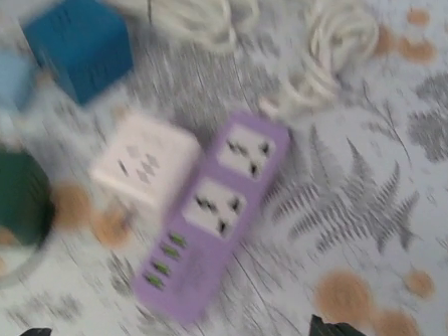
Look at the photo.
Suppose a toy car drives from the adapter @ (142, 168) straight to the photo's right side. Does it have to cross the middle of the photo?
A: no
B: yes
B
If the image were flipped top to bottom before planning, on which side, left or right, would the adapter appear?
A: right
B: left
B
